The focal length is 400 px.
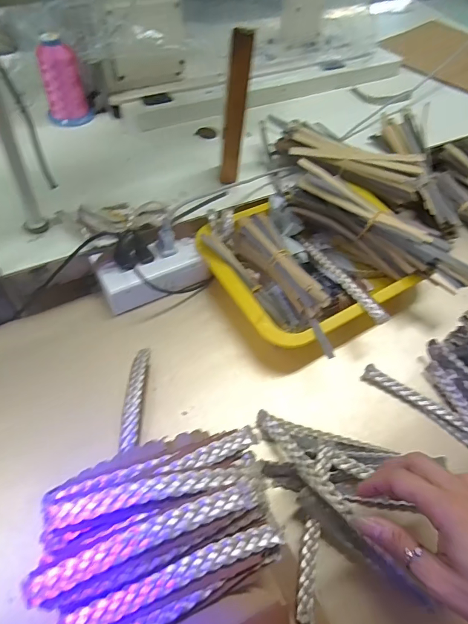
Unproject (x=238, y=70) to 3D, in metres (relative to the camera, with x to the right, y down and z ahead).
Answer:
(0.005, -0.258, 0.431)

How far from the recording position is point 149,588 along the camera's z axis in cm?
21.4

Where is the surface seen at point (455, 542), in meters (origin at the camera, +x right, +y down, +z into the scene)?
(0.139, 0.145, 0.254)

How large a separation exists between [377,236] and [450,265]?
0.277 ft

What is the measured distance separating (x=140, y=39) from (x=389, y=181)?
0.389m

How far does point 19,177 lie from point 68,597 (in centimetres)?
39.5

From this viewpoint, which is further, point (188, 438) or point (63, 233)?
point (63, 233)

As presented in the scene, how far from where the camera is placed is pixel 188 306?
1.570 ft

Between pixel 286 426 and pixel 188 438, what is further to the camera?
pixel 286 426

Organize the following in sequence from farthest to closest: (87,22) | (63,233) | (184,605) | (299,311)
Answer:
(87,22), (63,233), (299,311), (184,605)

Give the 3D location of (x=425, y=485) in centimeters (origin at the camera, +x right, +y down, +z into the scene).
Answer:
(13.4, 12.1, 28.2)

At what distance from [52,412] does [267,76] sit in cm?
63.2

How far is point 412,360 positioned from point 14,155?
48.5 centimetres

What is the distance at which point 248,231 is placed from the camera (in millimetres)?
478

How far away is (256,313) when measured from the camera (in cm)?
42.8

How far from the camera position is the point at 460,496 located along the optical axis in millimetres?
272

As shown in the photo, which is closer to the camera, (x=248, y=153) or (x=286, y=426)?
(x=286, y=426)

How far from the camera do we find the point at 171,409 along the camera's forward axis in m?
0.402

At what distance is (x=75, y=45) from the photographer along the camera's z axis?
22.27 inches

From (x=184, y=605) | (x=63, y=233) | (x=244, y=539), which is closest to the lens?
(x=184, y=605)

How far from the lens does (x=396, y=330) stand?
486 millimetres

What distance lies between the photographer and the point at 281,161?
57.6 centimetres

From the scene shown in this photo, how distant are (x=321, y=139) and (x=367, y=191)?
95mm
